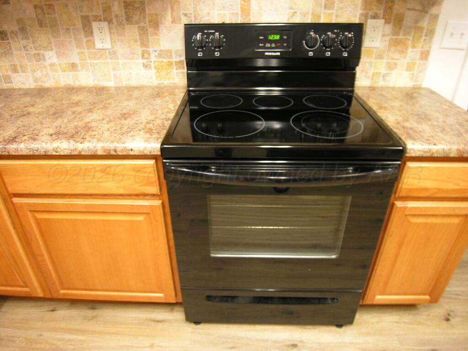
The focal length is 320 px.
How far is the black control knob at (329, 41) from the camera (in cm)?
136.7
